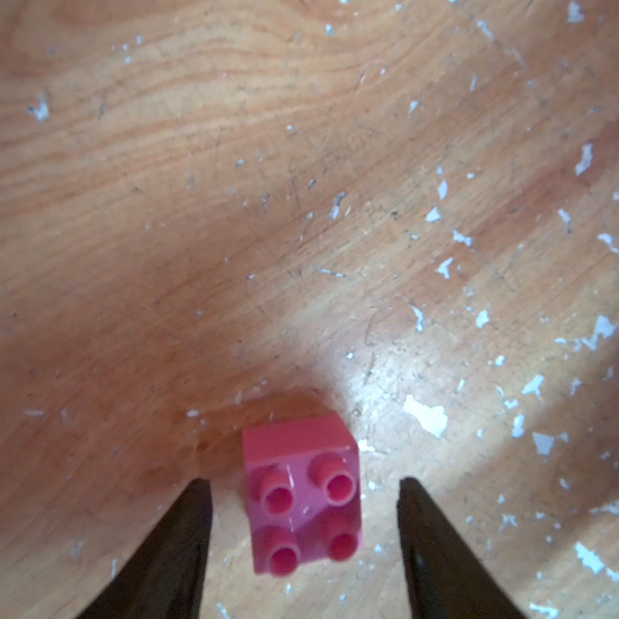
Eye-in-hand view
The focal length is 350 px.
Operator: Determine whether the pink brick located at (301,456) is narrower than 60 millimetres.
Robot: yes
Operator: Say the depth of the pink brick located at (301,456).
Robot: 0.092 metres
